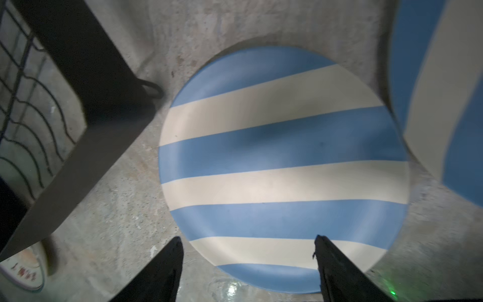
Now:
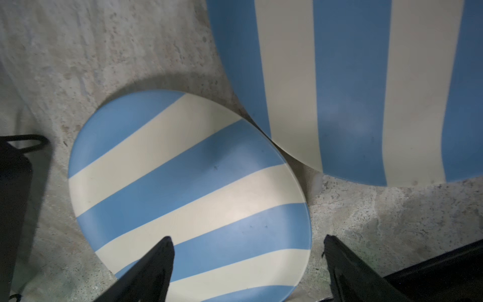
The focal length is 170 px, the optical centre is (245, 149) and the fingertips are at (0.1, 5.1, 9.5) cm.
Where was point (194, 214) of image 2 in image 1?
[274, 181]
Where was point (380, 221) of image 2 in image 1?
[462, 247]
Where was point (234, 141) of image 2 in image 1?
[362, 125]
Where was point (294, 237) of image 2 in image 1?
[372, 234]
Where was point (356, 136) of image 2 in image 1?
out of view
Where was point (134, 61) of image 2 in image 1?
[285, 17]
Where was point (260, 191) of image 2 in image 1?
[360, 180]
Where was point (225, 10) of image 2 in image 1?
out of view
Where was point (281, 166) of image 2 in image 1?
[398, 163]
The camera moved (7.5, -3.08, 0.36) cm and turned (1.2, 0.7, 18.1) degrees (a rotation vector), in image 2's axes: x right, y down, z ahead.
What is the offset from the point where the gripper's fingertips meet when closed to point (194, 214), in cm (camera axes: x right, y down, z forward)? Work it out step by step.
Match in image 1: (274, 181)
Lens distortion: small
Corrected for the turn = (274, 181) rotated by (-1.2, -0.7, -18.1) degrees = (281, 174)
Parallax in x = 281 − 194 = 87 px
Pixels from centre = 281 − 245 = 36 px
Depth = (focal length × move right − pixels from centre × move ahead) / parallax = (170 × 7.5 − 36 × 0.36) / 87 = (1275 − 12.96) / 87 = 1262.04 / 87 = 14.5 cm
Right of the camera ≈ -4.4 cm
Down from the camera ≈ 5.3 cm
Offset = (right, down, depth) − fingertips = (-4.4, 5.3, 14.5) − (0.1, 5.1, 9.5) = (-4.5, 0.2, 5.0) cm
Between the fingers? no
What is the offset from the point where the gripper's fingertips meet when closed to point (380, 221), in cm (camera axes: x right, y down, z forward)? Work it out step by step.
Match in image 1: (462, 247)
Lens distortion: small
Corrected for the turn = (462, 247) rotated by (-1.2, -0.7, -18.1) degrees = (478, 178)
Parallax in x = 478 − 380 = 98 px
Pixels from centre = 478 − 245 = 233 px
Depth = (focal length × move right − pixels from centre × move ahead) / parallax = (170 × 7.5 − 233 × 0.36) / 98 = (1275 − 83.88) / 98 = 1191.12 / 98 = 12.2 cm
Right of the camera ≈ 9.7 cm
Down from the camera ≈ 4.8 cm
Offset = (right, down, depth) − fingertips = (9.7, 4.8, 12.2) − (0.1, 5.1, 9.5) = (9.6, -0.3, 2.7) cm
Between the fingers? no
